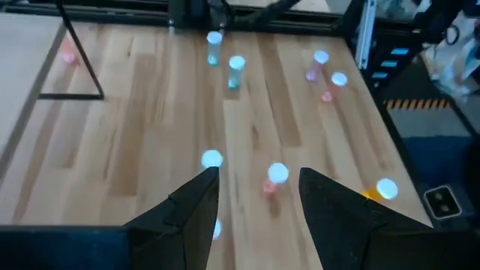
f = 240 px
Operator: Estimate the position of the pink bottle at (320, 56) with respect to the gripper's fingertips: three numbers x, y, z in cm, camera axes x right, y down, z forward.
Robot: (14.0, -17.2, 34.9)
